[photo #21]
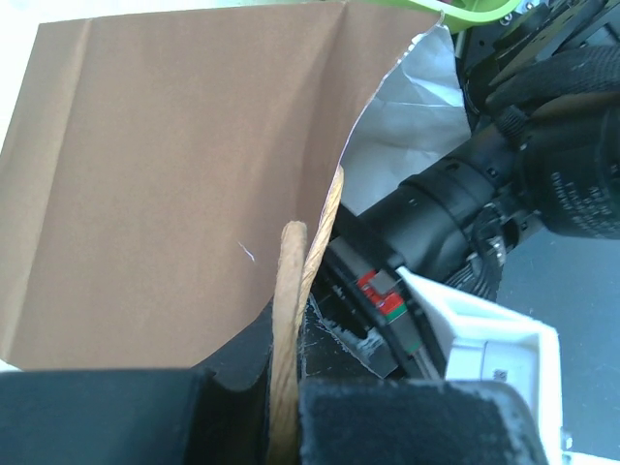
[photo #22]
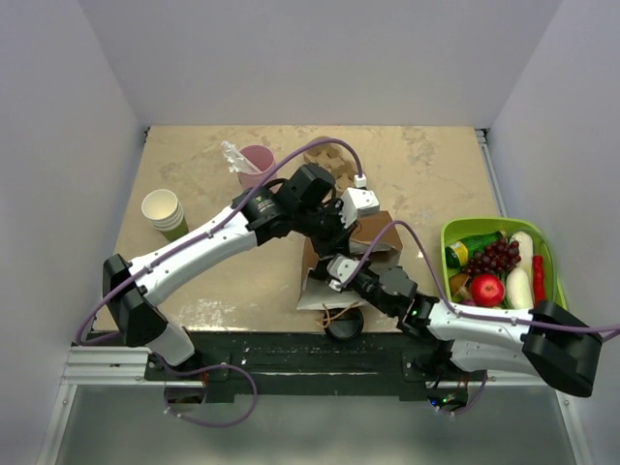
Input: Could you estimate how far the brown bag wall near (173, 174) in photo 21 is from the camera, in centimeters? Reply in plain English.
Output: Along the camera's viewing axis, the brown bag wall near (173, 174) in photo 21 is 22.5 cm out.
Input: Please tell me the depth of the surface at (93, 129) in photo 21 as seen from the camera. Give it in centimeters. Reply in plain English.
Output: The z-distance from the camera to the surface at (93, 129) in photo 21 is 26.5 cm.
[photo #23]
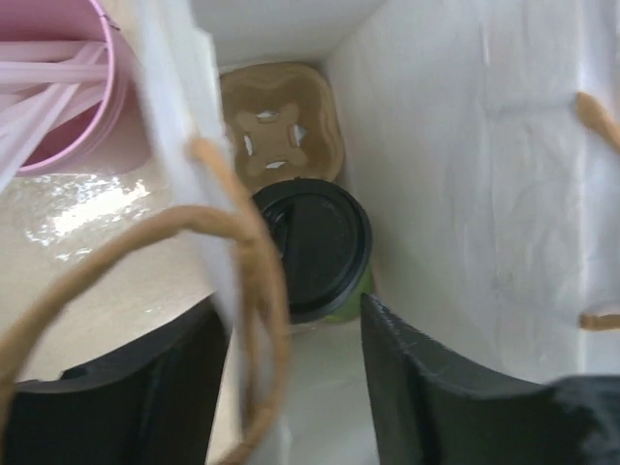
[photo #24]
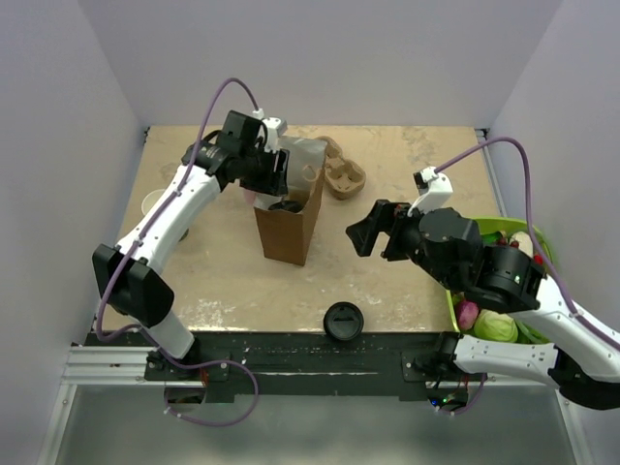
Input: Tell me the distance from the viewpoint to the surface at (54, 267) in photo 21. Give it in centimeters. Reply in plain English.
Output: The estimated depth of the surface at (54, 267) in photo 21 from the camera is 25.4 cm.
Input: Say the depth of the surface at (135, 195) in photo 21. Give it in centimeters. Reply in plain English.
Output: Along the camera's viewing axis, the surface at (135, 195) in photo 21 is 23.4 cm out.
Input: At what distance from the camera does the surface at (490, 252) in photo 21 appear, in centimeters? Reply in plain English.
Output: The range from the camera to the surface at (490, 252) in photo 21 is 16.5 cm.
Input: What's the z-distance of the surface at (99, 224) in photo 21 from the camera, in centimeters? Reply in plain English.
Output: The distance from the camera to the surface at (99, 224) in photo 21 is 24.3 cm.
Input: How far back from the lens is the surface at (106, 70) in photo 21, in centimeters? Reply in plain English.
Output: Along the camera's viewing axis, the surface at (106, 70) in photo 21 is 27.1 cm out.
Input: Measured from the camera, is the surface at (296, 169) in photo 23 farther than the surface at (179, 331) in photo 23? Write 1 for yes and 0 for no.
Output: 1
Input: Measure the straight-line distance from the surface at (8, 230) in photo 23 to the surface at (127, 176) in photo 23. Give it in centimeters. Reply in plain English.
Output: The surface at (127, 176) in photo 23 lies at a distance from the surface at (8, 230) in photo 23 of about 10.4 cm.
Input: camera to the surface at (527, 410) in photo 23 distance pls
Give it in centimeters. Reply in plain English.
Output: The camera is separated from the surface at (527, 410) in photo 23 by 4.0 cm.
